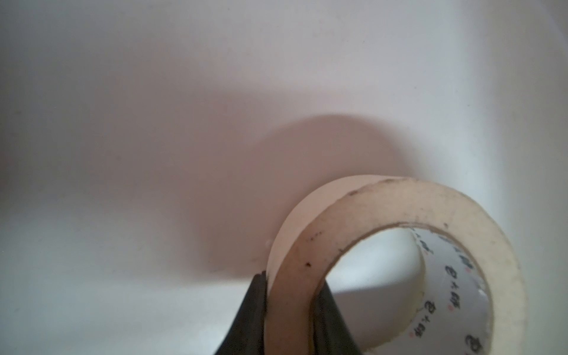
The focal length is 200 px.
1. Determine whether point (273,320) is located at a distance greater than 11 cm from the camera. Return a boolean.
False
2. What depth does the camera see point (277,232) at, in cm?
11.5 cm
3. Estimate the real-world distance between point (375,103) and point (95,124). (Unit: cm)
15.3 cm
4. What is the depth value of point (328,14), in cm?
11.5 cm
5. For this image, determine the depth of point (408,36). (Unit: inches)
4.7 in
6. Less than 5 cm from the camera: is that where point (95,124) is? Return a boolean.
False
